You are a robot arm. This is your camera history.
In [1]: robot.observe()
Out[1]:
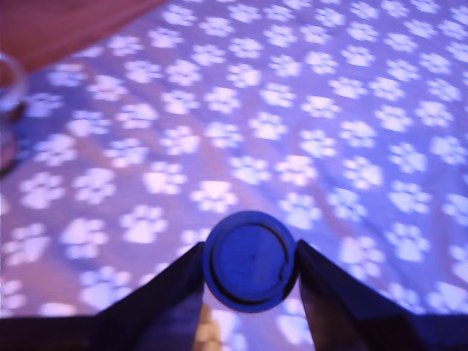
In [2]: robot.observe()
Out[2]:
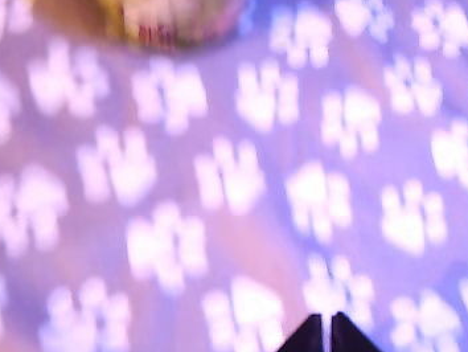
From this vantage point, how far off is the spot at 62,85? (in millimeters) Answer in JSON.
{"estimate_mm": 271}
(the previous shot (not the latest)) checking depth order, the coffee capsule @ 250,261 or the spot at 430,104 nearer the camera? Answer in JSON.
{"estimate": "coffee capsule @ 250,261"}
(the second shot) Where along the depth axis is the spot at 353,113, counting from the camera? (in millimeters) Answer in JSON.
{"estimate_mm": 280}
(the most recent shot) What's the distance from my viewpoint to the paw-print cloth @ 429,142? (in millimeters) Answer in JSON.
{"estimate_mm": 278}
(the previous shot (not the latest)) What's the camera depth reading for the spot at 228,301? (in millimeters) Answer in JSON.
{"estimate_mm": 114}
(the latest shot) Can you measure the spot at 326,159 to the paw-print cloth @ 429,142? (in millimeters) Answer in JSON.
{"estimate_mm": 53}
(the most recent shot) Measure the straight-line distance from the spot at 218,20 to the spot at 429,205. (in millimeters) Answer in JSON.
{"estimate_mm": 129}
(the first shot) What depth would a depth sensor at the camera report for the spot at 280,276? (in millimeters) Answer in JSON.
{"estimate_mm": 117}
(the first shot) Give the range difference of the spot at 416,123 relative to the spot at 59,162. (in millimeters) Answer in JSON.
{"estimate_mm": 43}
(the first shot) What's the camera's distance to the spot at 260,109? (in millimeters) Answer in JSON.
{"estimate_mm": 321}
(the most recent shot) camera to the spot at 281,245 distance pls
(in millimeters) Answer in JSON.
{"estimate_mm": 251}
